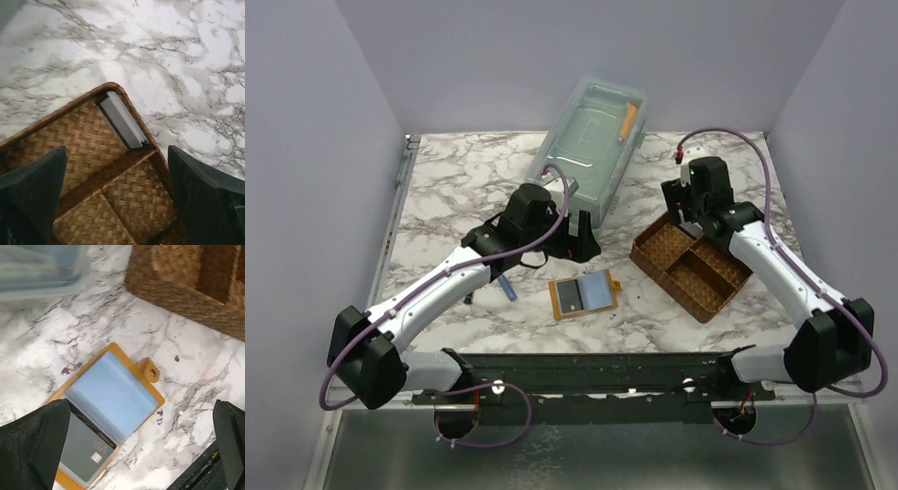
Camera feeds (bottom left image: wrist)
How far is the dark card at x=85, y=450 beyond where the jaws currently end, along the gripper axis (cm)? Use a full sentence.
The axial distance from the jaws to the dark card at x=85, y=450 is 4.8 centimetres.
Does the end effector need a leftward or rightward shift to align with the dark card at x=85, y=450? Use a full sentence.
Horizontally, the dark card at x=85, y=450 is offset from the gripper to the left.
